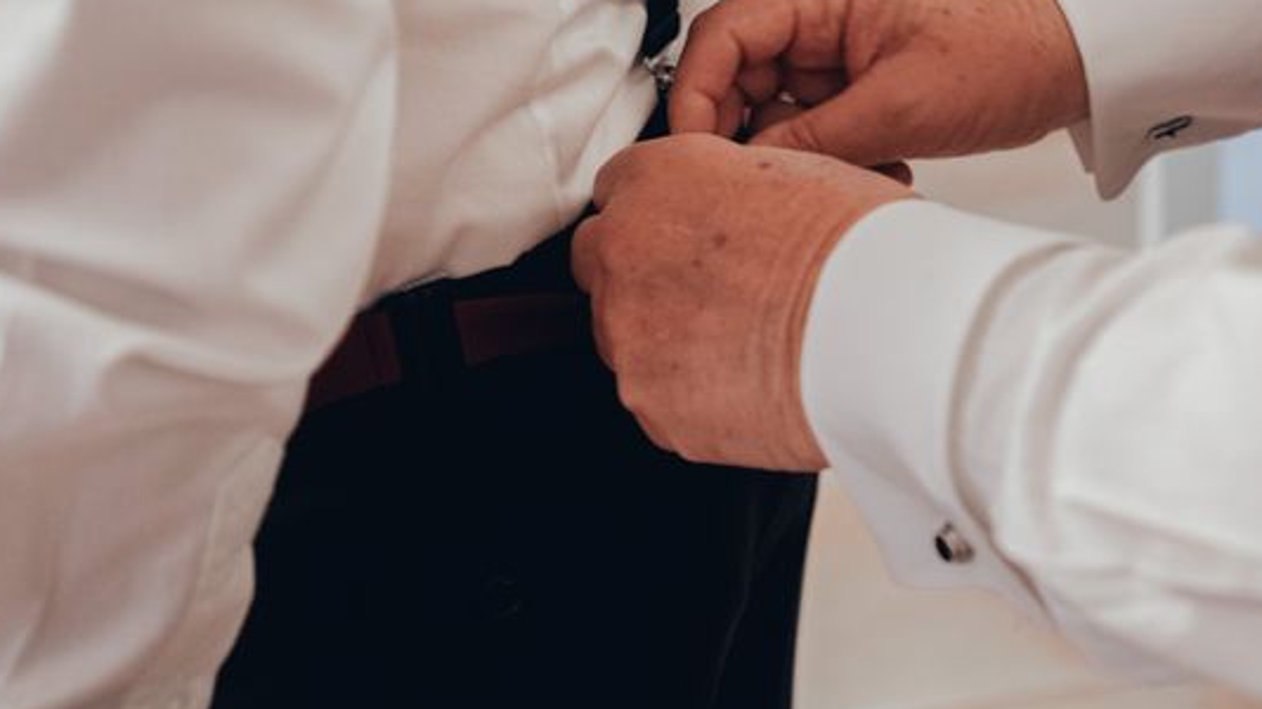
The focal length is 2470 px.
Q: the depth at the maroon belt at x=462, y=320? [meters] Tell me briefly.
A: The depth of the maroon belt at x=462, y=320 is 0.777m.
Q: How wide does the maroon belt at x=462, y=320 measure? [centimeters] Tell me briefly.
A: To fit around the maroon belt at x=462, y=320, the fingers should spread 2.9cm.
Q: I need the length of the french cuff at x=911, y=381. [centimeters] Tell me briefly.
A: Judging from the image, the french cuff at x=911, y=381 is about 11.2cm long.
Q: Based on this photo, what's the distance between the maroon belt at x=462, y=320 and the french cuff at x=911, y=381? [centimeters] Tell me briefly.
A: The Euclidean distance from the maroon belt at x=462, y=320 to the french cuff at x=911, y=381 measures 15.5cm.
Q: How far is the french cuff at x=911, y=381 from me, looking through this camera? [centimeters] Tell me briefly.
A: Seen from the camera, the french cuff at x=911, y=381 lies at a depth of 70.3cm.
